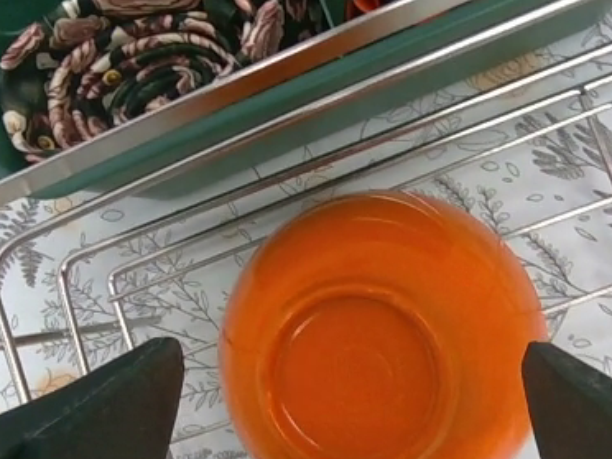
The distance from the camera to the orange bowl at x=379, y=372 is 172 mm.
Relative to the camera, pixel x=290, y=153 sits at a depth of 273 mm.
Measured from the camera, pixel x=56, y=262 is 297 mm away.
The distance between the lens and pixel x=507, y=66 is 255 mm.
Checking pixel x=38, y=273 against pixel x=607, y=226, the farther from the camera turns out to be pixel x=38, y=273.
